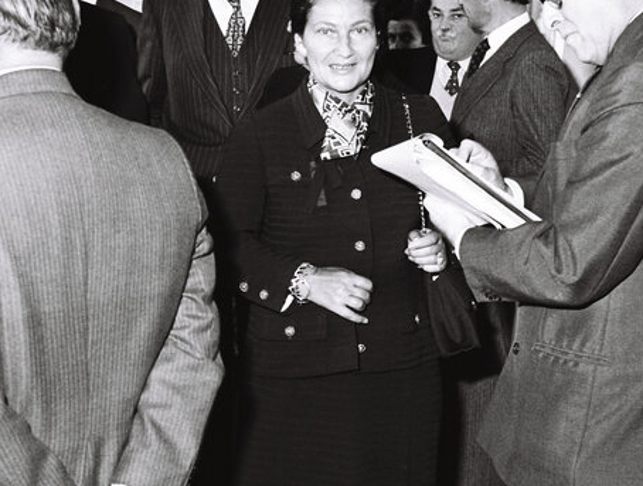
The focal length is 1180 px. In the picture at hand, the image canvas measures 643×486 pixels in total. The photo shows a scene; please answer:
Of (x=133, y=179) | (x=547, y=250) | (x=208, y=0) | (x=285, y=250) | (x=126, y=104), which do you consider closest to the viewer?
(x=133, y=179)

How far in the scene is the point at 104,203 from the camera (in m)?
1.73

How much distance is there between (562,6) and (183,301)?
0.87 meters

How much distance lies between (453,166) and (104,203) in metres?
0.77

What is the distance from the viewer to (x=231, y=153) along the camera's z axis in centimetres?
280

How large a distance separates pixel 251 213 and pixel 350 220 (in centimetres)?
23

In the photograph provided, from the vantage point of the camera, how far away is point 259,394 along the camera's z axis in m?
2.84

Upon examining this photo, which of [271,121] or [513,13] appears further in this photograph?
[513,13]

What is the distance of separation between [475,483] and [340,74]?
5.27ft

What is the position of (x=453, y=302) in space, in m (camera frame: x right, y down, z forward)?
(0.31, 0.14, 2.77)

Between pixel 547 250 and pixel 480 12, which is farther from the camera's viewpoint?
pixel 480 12

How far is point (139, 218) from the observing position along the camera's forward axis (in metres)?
1.77

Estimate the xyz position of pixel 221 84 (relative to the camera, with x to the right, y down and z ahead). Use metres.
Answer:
(-0.36, -0.57, 4.26)

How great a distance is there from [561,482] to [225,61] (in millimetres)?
2529

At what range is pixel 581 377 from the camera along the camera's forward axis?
2133mm

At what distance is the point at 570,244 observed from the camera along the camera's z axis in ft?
6.73

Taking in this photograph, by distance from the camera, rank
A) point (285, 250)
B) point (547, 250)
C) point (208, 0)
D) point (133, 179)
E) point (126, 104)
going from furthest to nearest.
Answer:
1. point (208, 0)
2. point (126, 104)
3. point (285, 250)
4. point (547, 250)
5. point (133, 179)

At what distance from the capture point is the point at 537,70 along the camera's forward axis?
12.1 feet

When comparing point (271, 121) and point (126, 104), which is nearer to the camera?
point (271, 121)

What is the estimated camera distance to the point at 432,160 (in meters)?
2.24

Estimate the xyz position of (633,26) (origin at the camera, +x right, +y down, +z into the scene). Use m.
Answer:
(0.55, -0.38, 2.09)

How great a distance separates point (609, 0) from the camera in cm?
211

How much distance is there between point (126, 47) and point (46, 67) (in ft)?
7.26
